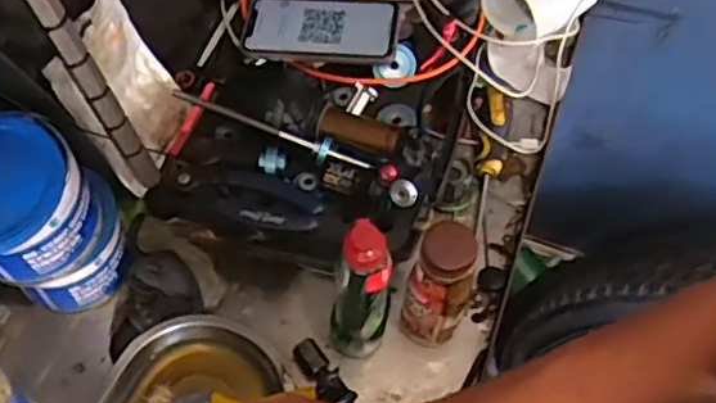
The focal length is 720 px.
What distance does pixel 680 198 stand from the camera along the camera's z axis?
1099 mm

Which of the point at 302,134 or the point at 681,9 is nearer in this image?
the point at 302,134

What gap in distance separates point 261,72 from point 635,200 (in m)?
0.68

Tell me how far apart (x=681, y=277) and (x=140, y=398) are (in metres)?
0.74

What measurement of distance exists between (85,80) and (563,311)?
796 millimetres

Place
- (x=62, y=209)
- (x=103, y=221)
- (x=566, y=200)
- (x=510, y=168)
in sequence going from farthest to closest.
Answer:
(x=566, y=200), (x=510, y=168), (x=103, y=221), (x=62, y=209)

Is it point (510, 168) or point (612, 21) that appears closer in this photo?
point (510, 168)

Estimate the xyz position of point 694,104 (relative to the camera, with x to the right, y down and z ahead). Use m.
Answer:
(0.433, -0.125, 0.945)

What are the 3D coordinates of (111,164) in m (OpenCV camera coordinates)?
(-0.209, -0.031, 0.604)

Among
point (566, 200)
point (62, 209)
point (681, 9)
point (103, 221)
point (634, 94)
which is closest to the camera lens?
point (62, 209)

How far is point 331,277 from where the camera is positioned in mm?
660

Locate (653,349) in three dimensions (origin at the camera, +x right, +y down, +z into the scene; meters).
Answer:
(0.175, 0.088, 0.439)

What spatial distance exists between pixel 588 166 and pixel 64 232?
2.643ft

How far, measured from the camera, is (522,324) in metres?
1.15

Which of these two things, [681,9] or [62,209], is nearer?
[62,209]

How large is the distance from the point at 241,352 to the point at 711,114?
27.30 inches

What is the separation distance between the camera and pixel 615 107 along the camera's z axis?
98.1 cm

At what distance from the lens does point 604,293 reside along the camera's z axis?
3.441ft

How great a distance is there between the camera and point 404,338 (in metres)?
0.64

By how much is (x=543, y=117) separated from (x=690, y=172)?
39.3 centimetres

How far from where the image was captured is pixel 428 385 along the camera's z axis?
62.4 cm

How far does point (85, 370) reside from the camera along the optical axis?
617 mm

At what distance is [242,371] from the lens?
0.61m
